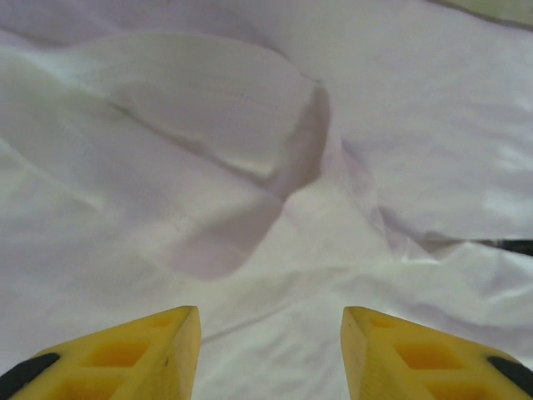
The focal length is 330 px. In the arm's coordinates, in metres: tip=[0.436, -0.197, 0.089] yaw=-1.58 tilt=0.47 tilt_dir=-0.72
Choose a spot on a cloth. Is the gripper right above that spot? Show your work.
Cloth: pixel (260, 174)
Going straight down, the gripper lands at: (224, 237)
Gap right in the image: about 0.018 m
Gap up in the image: about 0.031 m
Image right, in the arm's axes = (cos(yaw), sin(yaw)) = (cos(-1.58), sin(-1.58)) = (-0.009, -1.000)
Image up, in the arm's axes = (-sin(yaw), cos(yaw)) = (1.000, -0.009)
Move = gap right * image right + gap up * image up = 0.018 * (-0.009, -1.000) + 0.031 * (1.000, -0.009) = (0.031, -0.018) m
New position = tip + move = (0.436, -0.197) + (0.031, -0.018) = (0.467, -0.215) m
Length of the move = sqrt(0.031^2 + (-0.018)^2) = 0.036 m
Lined up (within 0.02 m)? 0.036 >= 0.02, so no
